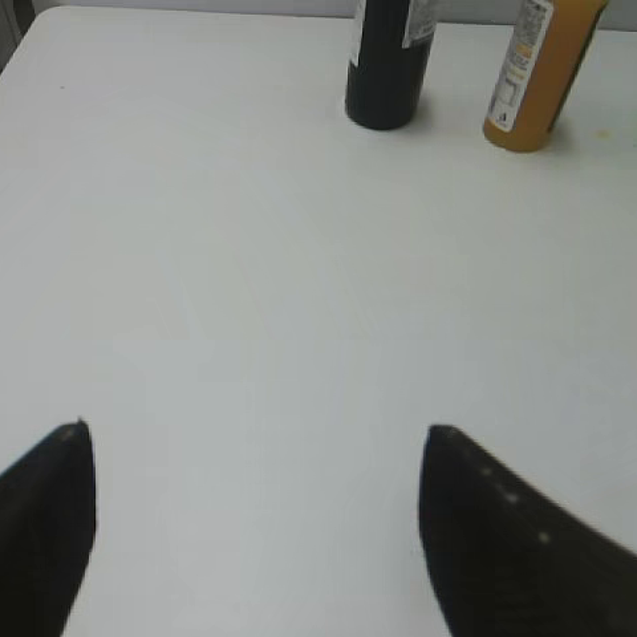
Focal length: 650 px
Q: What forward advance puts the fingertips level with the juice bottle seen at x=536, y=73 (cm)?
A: Roughly 39.2 centimetres
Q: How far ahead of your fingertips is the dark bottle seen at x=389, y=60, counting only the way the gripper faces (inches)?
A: Roughly 16.4 inches
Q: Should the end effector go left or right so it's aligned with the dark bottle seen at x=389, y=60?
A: Right
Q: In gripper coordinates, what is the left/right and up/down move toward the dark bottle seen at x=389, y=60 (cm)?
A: Right 10.5 centimetres / up 6.5 centimetres
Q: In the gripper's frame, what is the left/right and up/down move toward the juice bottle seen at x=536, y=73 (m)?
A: Right 0.204 metres / up 0.056 metres
